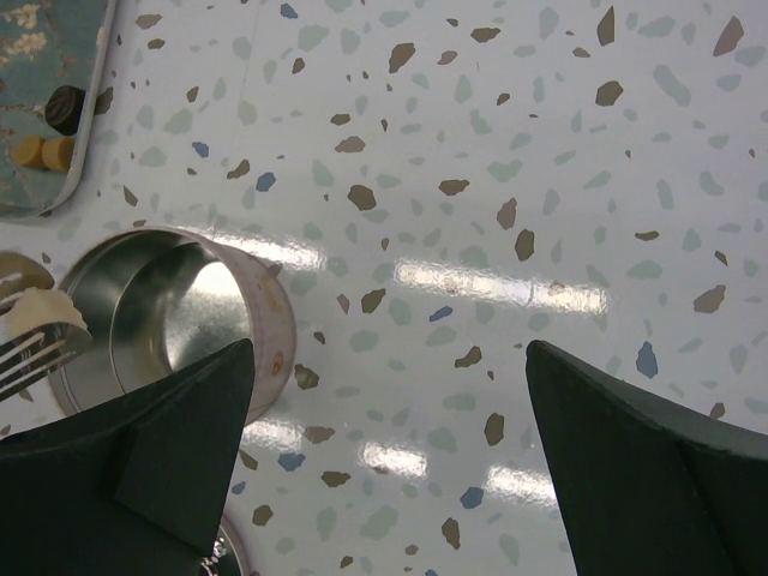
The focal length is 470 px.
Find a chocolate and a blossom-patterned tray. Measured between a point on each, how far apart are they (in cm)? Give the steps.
Chocolate: at (65, 102), depth: about 33.7 cm
Blossom-patterned tray: at (54, 42), depth: about 35.7 cm
Gap across the image: about 5.8 cm
Depth gap = 35.7 - 33.7 = 2.0 cm
Straight-line distance = sqrt(gap across the image^2 + depth gap^2) = sqrt(5.8^2 + 2.0^2) = 6.1 cm
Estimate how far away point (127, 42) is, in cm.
35.5
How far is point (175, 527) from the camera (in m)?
0.10
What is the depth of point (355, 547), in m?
0.30
